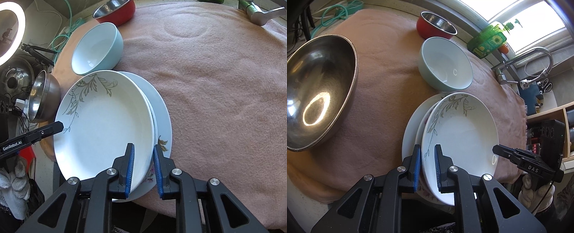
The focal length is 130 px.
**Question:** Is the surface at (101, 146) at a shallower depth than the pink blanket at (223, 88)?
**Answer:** nope

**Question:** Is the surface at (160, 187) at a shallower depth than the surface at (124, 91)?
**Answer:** yep

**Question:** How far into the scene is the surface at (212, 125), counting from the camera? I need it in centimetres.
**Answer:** 14.5 cm

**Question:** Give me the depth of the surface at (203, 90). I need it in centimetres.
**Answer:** 15.7 cm

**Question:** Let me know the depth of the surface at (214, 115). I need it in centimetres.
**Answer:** 14.6 cm

